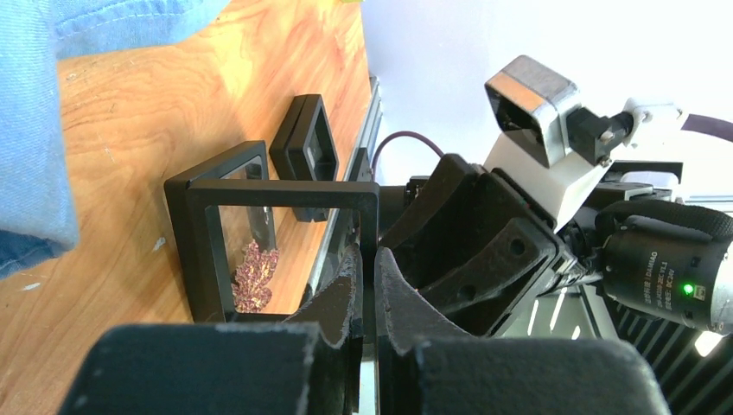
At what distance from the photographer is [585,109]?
15.7 centimetres

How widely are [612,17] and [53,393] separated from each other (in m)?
0.703

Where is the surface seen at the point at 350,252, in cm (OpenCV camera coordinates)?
(-0.8, 1.5, 13.3)

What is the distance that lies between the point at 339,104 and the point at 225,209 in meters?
0.281

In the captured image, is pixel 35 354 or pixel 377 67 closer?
pixel 35 354

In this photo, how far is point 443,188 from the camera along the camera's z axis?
0.207 meters

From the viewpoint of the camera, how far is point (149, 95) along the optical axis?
139 mm

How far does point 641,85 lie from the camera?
0.595 m

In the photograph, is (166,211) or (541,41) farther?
(541,41)

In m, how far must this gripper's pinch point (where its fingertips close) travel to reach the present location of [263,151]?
0.087

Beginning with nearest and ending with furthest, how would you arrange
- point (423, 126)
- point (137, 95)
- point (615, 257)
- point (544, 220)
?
point (137, 95) → point (544, 220) → point (615, 257) → point (423, 126)

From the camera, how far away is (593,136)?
0.153 meters

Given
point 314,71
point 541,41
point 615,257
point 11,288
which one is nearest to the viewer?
point 11,288

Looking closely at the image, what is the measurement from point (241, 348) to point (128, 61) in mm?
138

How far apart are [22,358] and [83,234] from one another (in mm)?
35

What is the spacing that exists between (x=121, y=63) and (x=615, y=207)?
27.2 cm

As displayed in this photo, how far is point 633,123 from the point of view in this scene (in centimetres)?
15.6

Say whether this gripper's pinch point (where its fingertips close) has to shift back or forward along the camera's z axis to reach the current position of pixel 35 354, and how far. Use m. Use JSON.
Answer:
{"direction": "back", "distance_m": 0.051}

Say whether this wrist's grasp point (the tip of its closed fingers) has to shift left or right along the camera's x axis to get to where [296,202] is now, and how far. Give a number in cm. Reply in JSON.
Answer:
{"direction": "left", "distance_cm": 2.6}

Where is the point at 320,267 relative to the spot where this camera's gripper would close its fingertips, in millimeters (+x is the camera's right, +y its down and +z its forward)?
(-46, 33, 185)

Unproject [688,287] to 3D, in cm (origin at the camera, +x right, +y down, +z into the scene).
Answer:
(16.1, 3.9, 18.8)

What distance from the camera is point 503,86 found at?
0.169m

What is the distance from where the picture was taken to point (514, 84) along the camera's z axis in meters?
0.167

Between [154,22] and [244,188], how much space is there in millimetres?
62

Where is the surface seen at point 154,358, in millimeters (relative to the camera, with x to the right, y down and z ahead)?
(-19, 13, 32)

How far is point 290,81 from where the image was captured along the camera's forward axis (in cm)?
27.3
